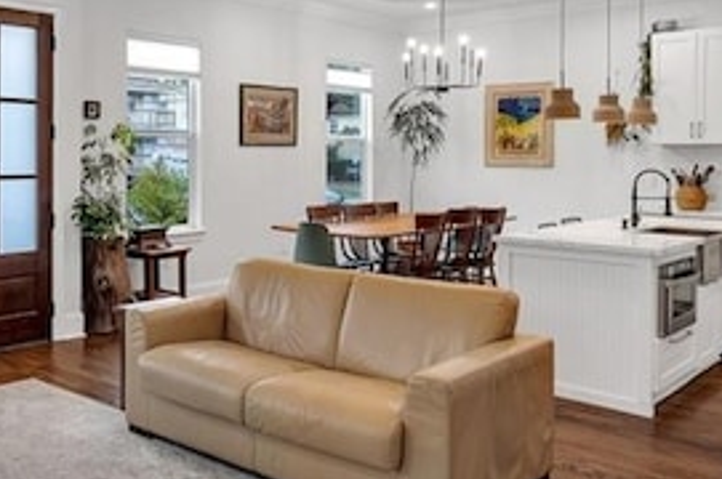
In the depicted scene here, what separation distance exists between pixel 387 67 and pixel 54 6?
462cm

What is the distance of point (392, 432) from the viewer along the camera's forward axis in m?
3.02

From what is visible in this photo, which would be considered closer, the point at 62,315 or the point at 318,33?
the point at 62,315

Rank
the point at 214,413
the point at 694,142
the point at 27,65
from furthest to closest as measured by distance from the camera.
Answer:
the point at 694,142 > the point at 27,65 > the point at 214,413

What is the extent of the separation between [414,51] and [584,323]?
2.79 m

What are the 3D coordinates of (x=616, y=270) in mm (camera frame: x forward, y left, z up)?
(4685, -1292, -134)

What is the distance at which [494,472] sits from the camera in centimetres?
329

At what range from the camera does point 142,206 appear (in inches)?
252

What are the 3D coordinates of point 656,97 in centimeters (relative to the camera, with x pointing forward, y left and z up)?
(791, -258, 132)

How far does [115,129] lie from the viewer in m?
6.23

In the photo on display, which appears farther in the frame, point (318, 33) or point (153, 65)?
point (318, 33)

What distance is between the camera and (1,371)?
491 centimetres

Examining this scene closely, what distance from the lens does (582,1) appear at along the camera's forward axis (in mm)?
8244

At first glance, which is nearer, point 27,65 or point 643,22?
point 27,65

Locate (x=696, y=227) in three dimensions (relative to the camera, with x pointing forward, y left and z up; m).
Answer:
(6.25, -2.25, 0.12)

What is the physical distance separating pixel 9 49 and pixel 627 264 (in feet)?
13.4

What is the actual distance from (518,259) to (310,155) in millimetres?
3853

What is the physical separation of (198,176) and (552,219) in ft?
12.1

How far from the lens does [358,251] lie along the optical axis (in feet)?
24.1

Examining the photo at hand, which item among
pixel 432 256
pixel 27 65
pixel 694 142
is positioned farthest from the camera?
pixel 694 142

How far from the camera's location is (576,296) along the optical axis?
4.85m

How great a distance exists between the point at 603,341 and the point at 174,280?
368 centimetres

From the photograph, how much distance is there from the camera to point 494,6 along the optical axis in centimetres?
860
